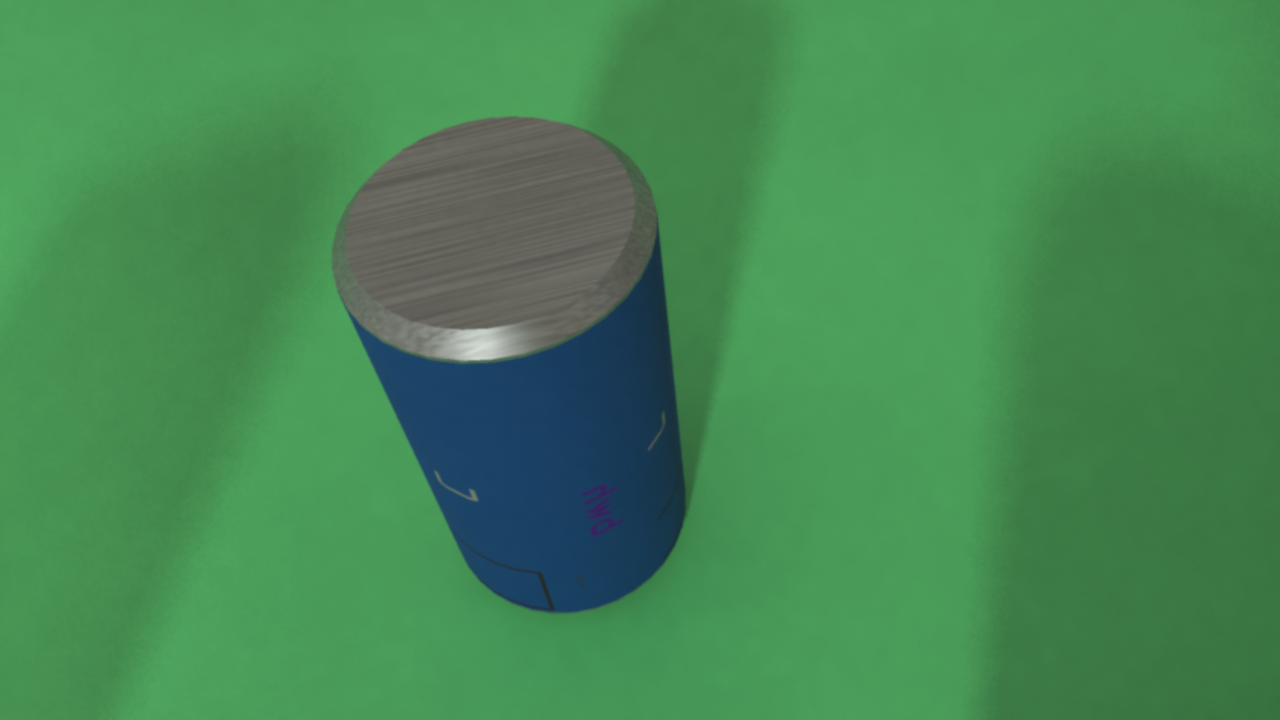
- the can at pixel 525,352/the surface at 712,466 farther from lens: surface at 712,466
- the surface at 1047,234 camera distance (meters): 0.363
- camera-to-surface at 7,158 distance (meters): 0.431
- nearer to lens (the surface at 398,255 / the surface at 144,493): surface at 398,255
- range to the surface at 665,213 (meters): 0.383
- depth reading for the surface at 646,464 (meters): 0.256
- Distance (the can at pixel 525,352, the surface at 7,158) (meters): 0.332
